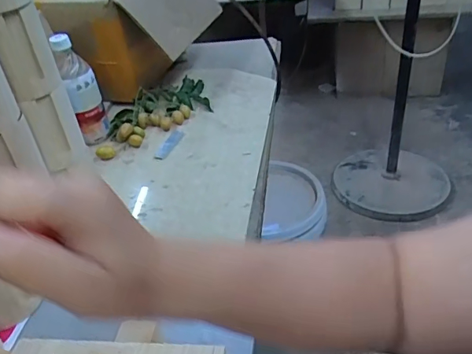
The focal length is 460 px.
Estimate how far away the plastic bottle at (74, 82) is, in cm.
76.0
